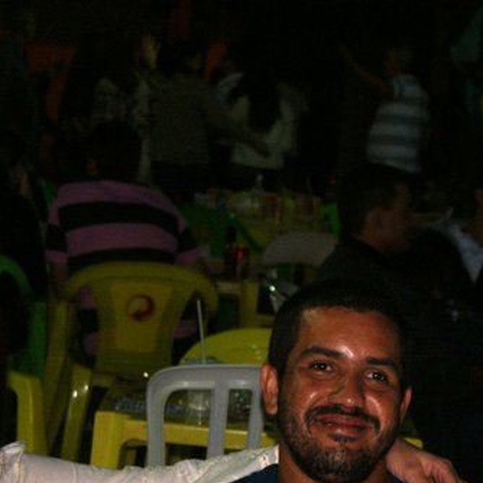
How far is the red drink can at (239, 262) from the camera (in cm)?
715.0
